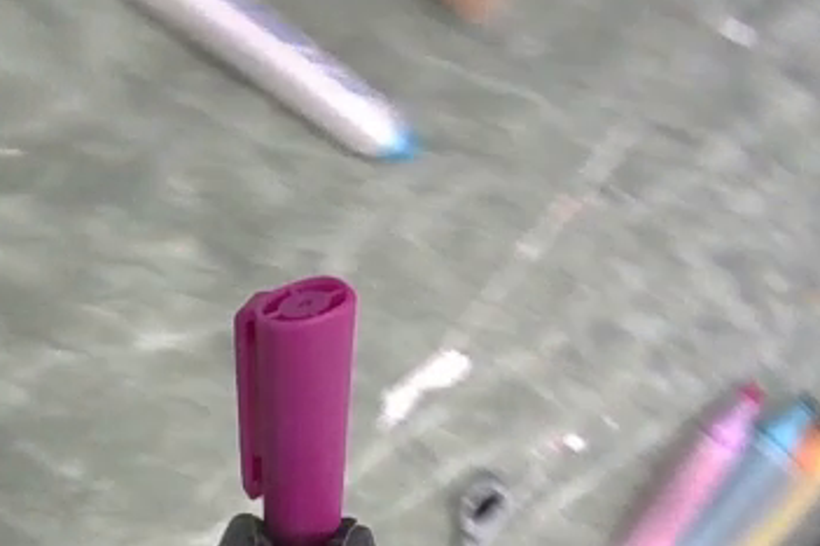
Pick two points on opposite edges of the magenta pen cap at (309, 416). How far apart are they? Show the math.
True size ~ 1.4 cm
Opposite edges: (239, 416), (349, 416)
Size in the image = 349 - 239 = 110 px
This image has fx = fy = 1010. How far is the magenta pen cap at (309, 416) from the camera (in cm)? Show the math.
Depth = focal length * true size / size in the image = 1010 * 1.4 / 110 = 12.9 cm
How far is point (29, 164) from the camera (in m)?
0.20
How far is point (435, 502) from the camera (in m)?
0.34
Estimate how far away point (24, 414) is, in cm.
23.7
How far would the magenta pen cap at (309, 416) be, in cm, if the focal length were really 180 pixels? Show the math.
Depth = focal length * true size / size in the image = 180 * 1.4 / 110 = 2.3 cm
